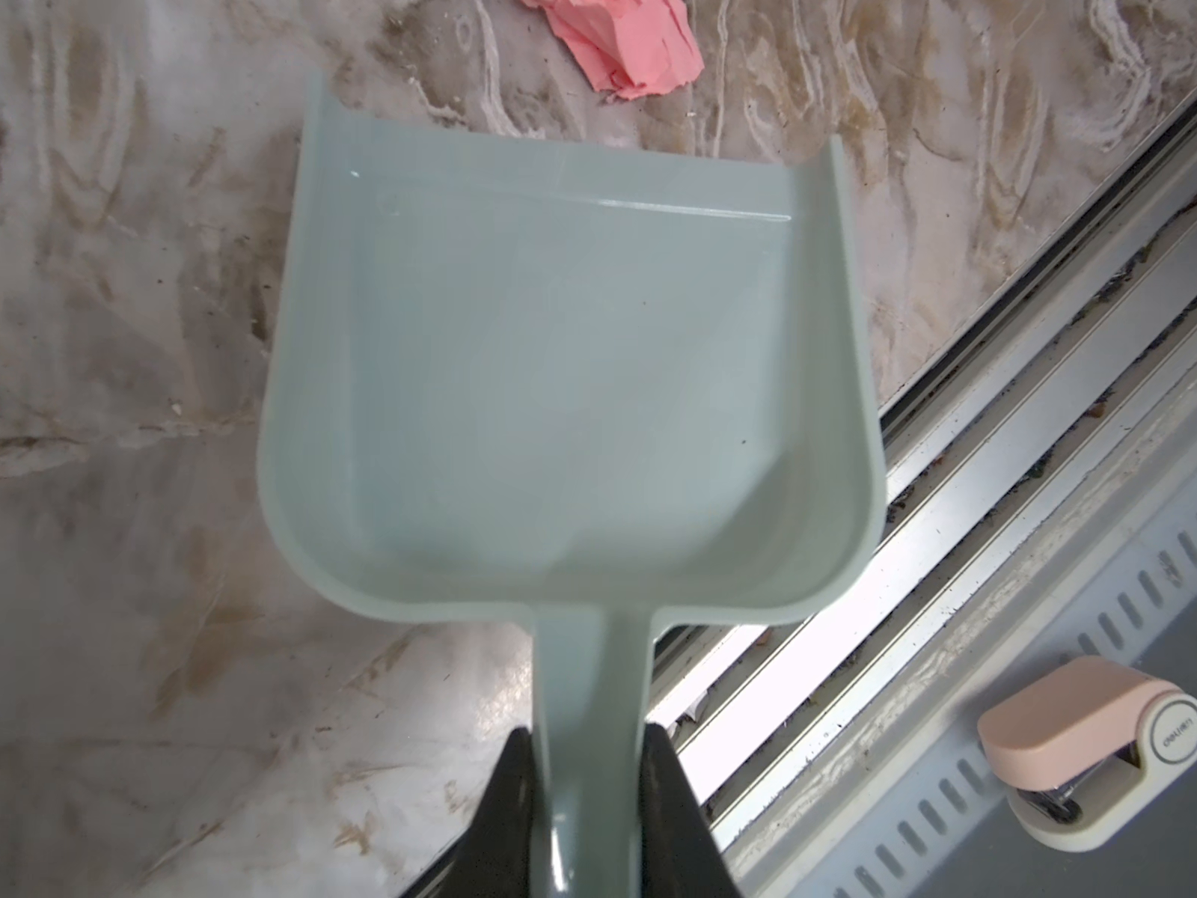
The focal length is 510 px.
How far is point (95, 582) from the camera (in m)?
0.15
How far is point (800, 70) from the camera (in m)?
0.17
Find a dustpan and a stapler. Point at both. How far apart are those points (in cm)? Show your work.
Dustpan: pixel (555, 373), depth ≈ 12.0 cm
Stapler: pixel (1085, 765), depth ≈ 17.0 cm
Offset in the image plane ≈ 21.0 cm
Depth offset = 17.0 − 12.0 = 5.0 cm
Total distance = √(offset in the image plane² + depth offset²) = √(21.0² + 5.0²) = 21.6 cm
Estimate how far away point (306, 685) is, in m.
0.16
